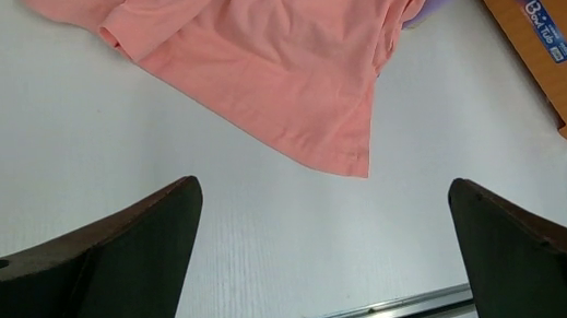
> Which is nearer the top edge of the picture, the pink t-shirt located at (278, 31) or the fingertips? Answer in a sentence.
The pink t-shirt located at (278, 31) is closer to the top edge than the fingertips.
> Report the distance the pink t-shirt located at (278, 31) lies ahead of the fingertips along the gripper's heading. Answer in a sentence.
In the gripper's forward direction, the gap from the tips to the pink t-shirt measures 0.254 m.
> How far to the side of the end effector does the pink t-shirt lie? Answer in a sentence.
With respect to the gripper tips, the lateral displacement of the pink t-shirt is 0.053 m to the left.
